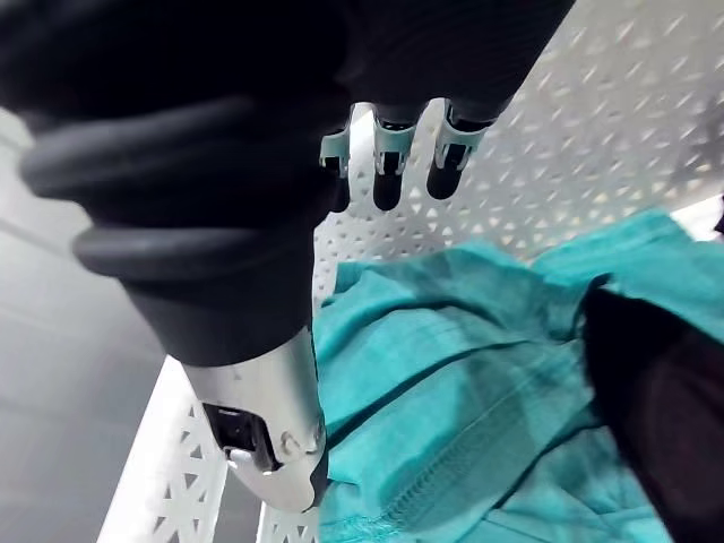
**Question:** Estimate depth: the point at 713,74. (in millimeters) Digits only.
**Answer:** 106

**Question:** What depth does the camera see the point at 475,401 at? (in millimeters) Digits only.
**Answer:** 160

**Question:** What is the distance between the camera and the point at 539,386? (in millimeters) Digits only.
**Answer:** 168

